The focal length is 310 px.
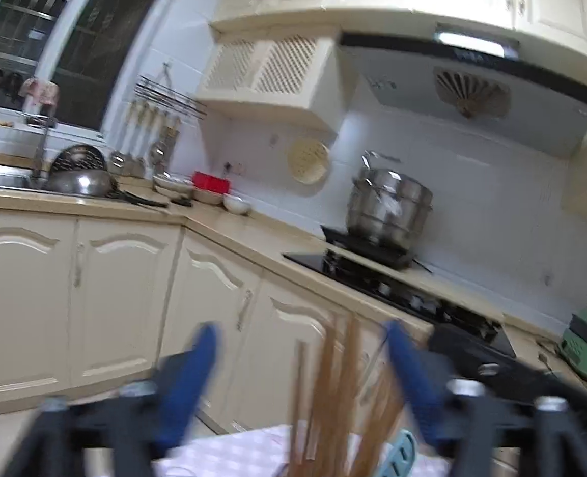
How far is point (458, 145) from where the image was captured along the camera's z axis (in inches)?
45.93

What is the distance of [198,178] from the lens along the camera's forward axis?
1649 millimetres

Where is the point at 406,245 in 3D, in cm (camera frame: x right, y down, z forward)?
(37.8, 2.3, 100.9)

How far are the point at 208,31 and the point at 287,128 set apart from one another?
755 millimetres

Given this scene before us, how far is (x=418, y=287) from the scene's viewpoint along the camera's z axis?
0.83 m

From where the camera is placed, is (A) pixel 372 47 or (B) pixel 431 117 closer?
(A) pixel 372 47

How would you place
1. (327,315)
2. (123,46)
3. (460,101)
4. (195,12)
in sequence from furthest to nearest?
(195,12) > (123,46) > (460,101) > (327,315)

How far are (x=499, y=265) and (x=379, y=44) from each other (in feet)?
3.12

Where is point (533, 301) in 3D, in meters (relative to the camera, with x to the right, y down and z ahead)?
(0.970, 0.250, 0.978)

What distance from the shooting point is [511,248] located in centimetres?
104.4

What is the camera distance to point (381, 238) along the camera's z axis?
1000 mm

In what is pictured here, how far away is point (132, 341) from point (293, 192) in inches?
40.57

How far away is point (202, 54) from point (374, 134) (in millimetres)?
1047

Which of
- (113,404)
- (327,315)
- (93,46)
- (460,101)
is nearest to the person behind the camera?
(113,404)

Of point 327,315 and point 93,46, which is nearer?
point 327,315

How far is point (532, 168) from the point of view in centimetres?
99.4

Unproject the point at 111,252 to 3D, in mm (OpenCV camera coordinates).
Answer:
(-600, 43, 910)

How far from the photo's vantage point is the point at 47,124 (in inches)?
34.42

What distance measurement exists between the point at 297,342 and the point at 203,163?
1.32 metres

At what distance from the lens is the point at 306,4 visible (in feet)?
3.54

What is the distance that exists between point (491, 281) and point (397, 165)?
2.014 feet

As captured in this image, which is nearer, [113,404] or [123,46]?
[113,404]

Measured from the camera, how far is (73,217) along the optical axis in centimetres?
75.5
